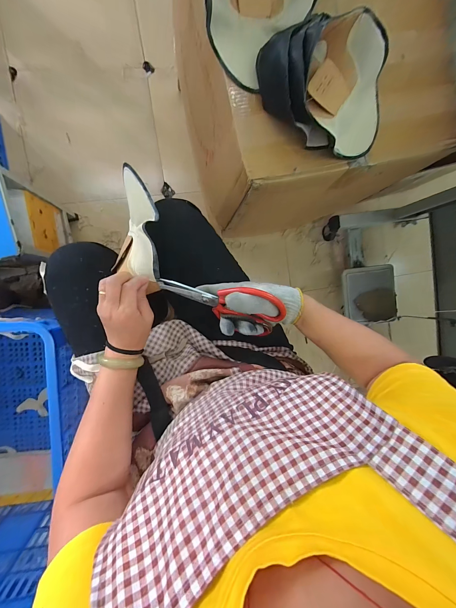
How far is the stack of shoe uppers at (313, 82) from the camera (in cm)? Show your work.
Edges: (359, 7), (358, 158)
True size ≈ 26.5 cm
Apparent size = √((359 - 358)² + (158 - 7)²) = 151 px
Focal length ≈ 250 px
Depth = focal length · true size / apparent size = 250 · 26.5 / 151 = 43.9 cm
